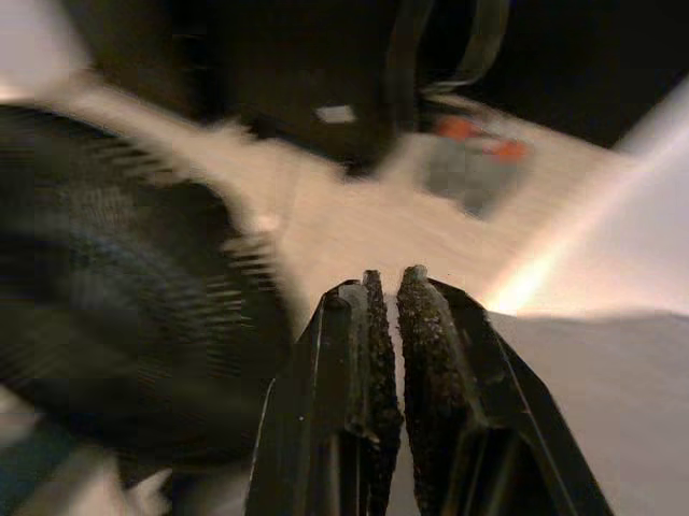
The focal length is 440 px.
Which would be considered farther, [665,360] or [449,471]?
[665,360]

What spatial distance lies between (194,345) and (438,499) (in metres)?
0.283

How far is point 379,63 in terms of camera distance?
32.19 inches

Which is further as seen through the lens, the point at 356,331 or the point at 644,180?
the point at 644,180

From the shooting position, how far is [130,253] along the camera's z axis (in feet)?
1.124

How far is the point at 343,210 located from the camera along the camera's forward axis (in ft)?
3.046

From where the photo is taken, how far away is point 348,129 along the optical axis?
2.959 feet

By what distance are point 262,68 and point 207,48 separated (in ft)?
0.398

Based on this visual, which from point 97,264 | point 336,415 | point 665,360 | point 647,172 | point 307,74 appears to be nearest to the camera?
point 336,415

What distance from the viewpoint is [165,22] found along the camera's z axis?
0.842 metres

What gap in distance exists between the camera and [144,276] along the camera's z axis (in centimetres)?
34.0

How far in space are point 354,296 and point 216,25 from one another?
2.931 feet

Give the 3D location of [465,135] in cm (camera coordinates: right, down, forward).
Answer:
(27.1, -26.5, 95.4)

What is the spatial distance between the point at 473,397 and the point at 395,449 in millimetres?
14

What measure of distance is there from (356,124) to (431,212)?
239 millimetres

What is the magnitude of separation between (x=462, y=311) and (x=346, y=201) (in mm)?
873

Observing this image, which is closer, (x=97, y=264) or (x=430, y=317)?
(x=430, y=317)

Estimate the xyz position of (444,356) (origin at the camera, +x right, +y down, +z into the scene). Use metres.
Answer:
(0.017, 0.016, 0.071)

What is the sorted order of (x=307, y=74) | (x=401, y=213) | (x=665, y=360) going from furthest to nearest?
1. (x=401, y=213)
2. (x=307, y=74)
3. (x=665, y=360)

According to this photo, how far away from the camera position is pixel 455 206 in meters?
0.917

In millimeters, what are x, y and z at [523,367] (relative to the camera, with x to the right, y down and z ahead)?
(29, 18, 70)

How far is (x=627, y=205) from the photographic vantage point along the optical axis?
31.4 cm

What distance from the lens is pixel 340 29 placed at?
0.768 metres
